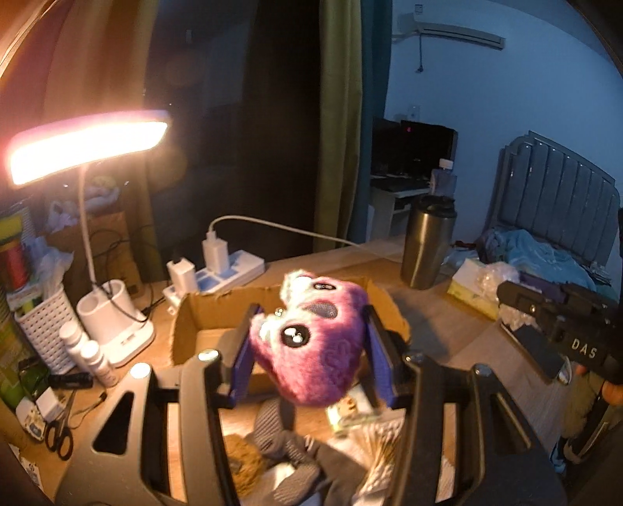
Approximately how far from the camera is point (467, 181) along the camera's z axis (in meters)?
1.626

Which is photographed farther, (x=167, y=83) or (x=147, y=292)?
(x=167, y=83)

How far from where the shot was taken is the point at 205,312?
298 millimetres

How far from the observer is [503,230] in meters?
1.451

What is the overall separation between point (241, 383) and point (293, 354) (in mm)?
23

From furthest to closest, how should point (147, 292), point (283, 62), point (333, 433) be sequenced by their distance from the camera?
point (283, 62) → point (147, 292) → point (333, 433)

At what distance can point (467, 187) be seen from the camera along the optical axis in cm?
164.5

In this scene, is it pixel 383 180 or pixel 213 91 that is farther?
pixel 383 180

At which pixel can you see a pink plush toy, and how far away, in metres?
(312, 343), 0.087 metres

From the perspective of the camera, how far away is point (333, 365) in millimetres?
85

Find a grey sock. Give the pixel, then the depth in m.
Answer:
[296,455], 0.153 m

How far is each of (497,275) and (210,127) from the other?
0.790m

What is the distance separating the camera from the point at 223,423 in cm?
19.5

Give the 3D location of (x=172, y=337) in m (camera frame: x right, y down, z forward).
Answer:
(-0.150, 0.093, 0.217)

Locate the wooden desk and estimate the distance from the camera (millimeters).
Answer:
(440, 323), 339 millimeters

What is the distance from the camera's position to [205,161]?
656 millimetres

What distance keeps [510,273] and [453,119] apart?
2018 mm

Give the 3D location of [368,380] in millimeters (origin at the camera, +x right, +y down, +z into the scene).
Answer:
(72, 158, 256)

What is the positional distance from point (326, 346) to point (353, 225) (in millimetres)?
1068

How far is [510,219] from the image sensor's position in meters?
1.457
